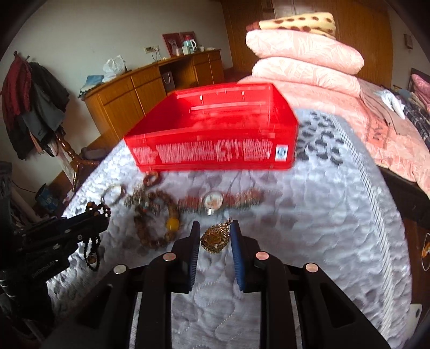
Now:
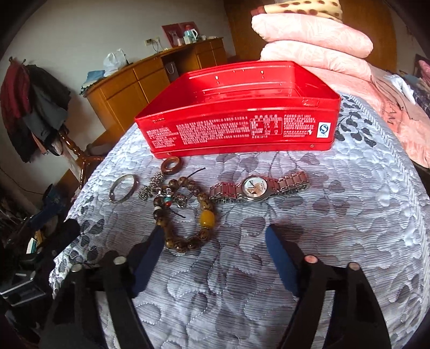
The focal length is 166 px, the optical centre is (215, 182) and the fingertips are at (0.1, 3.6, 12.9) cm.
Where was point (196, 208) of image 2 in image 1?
[167, 216]
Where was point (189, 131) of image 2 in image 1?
[166, 152]
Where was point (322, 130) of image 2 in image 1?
[280, 153]
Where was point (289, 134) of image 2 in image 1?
[249, 157]
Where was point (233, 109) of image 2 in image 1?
[200, 136]
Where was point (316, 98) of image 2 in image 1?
[272, 126]
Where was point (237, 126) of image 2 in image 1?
[204, 149]
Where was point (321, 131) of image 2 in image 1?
[278, 154]
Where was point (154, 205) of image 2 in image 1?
[135, 211]
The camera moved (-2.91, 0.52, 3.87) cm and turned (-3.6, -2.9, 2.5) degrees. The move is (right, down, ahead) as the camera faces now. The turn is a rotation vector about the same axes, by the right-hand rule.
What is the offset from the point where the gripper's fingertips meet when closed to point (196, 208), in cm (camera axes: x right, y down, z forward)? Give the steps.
Same point in image 1: (167, 216)
Lens distortion: too large to triangulate
Depth by eye ≈ 16.3 cm
Right of the camera = (x − centre x) × depth / focal length = (196 − 215) × 16.3 / 166 = -1.9 cm
Down from the camera = (y − centre y) × depth / focal length = (208 − 182) × 16.3 / 166 = 2.6 cm
Offset = (right, down, depth) − fingertips = (-1.9, 2.6, 16.3) − (0.1, 3.6, 12.9) = (-2.0, -1.0, 3.4) cm
Is that point where the fingertips would close? no
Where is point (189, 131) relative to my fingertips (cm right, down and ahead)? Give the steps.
Same point in image 1: (166, 152)
Lens distortion: too large to triangulate
Depth by eye ≈ 18.4 cm
Right of the camera ≈ -2.9 cm
Down from the camera ≈ -5.9 cm
Offset = (right, down, depth) − fingertips = (-2.9, -5.9, 18.4) − (0.1, 3.6, 12.9) = (-3.0, -9.5, 5.5) cm
Is that point where the fingertips would close? no
